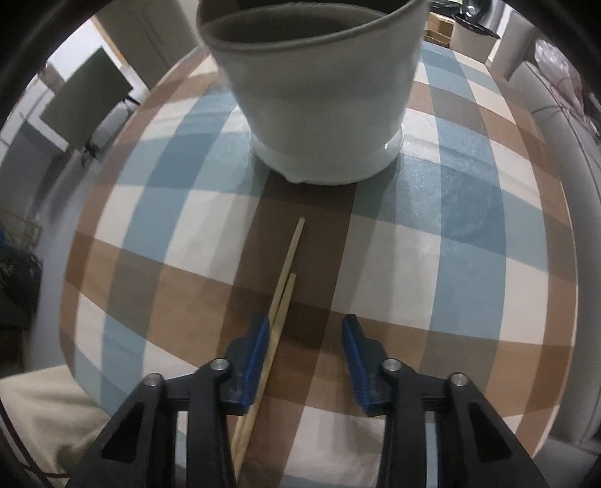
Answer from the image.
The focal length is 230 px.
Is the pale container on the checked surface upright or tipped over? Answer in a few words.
It is upright.

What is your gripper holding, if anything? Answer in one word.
Nothing

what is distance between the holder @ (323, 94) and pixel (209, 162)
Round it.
13 cm

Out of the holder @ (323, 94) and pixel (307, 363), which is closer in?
The holder @ (323, 94)

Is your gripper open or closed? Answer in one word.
Open

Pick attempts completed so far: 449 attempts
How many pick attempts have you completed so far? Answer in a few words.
449 attempts

